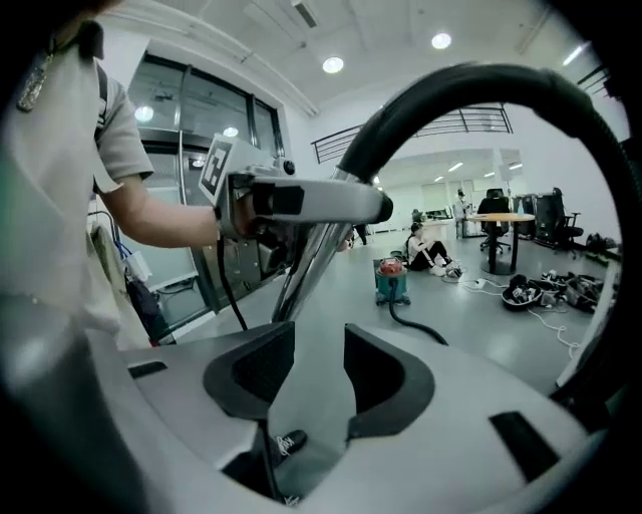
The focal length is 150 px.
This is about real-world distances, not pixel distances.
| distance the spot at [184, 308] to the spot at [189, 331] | 0.32 meters. |
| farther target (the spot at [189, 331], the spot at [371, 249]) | The spot at [371, 249]. |
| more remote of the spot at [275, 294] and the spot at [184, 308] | The spot at [275, 294]. |
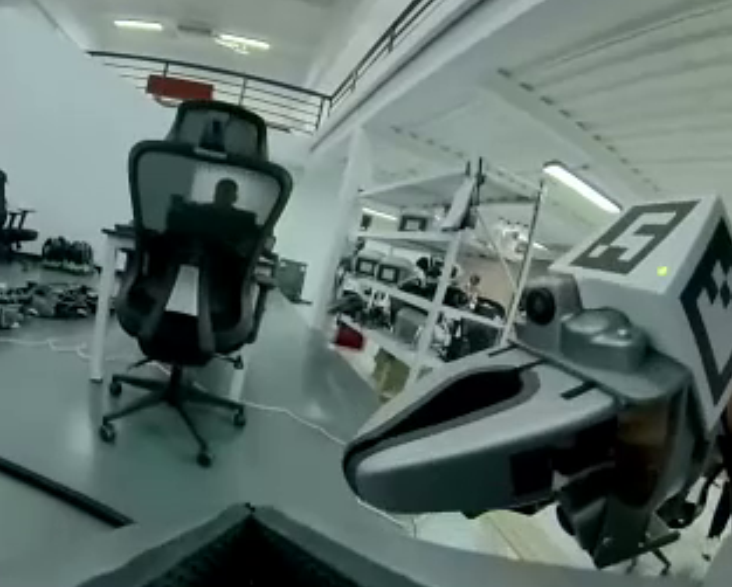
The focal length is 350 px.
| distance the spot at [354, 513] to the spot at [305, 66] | 9.49 meters. |
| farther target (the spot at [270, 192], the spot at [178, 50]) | The spot at [178, 50]. |
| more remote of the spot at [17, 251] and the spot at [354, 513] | The spot at [17, 251]. |
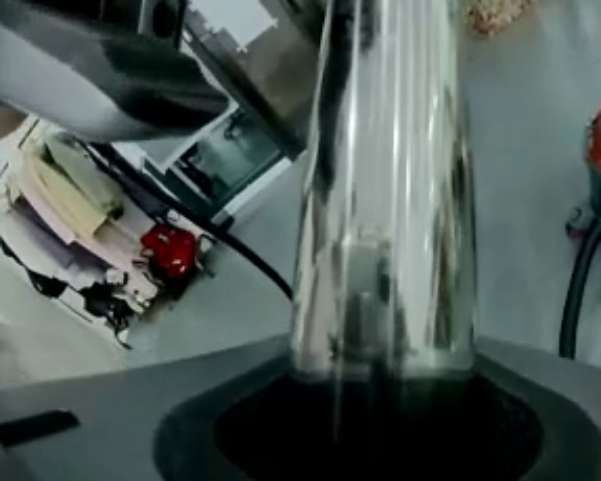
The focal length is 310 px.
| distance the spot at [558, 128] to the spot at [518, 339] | 0.96 meters. |
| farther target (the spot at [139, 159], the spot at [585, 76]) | The spot at [139, 159]. |
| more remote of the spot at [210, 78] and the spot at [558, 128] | The spot at [210, 78]. |
